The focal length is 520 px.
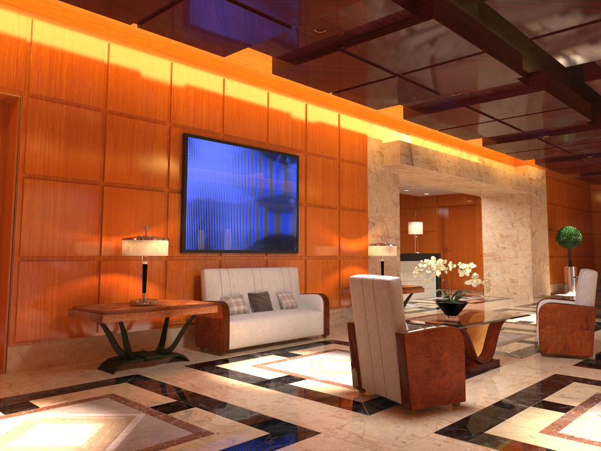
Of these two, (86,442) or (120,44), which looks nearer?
(86,442)

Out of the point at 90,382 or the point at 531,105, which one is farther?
the point at 531,105

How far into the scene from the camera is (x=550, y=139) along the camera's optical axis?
977cm

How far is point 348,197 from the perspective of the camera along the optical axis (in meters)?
8.66

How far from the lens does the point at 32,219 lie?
5.05m

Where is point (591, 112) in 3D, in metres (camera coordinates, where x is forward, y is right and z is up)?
(11.14, 6.24, 1.97)

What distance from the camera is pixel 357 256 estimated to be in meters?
8.76

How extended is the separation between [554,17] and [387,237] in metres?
5.32

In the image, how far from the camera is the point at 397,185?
9.83m

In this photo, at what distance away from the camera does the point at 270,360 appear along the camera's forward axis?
5516 millimetres

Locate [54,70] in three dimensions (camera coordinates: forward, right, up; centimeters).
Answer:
(529, -251, 136)

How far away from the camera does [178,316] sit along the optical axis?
6163 millimetres

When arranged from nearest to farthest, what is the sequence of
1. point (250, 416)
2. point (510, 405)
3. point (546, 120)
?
point (250, 416)
point (510, 405)
point (546, 120)

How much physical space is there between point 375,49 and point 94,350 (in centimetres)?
434

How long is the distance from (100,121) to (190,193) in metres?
1.33

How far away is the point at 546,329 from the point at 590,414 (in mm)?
2149

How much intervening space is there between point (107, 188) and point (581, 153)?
9.82 metres

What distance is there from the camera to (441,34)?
5118 mm

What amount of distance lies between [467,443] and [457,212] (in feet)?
47.3

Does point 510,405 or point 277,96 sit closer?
point 510,405

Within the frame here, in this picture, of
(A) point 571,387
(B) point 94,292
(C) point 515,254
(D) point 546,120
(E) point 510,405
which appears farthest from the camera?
(C) point 515,254

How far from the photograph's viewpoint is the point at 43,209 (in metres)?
5.13

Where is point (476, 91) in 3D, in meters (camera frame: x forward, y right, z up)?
(7.21, 2.44, 1.57)
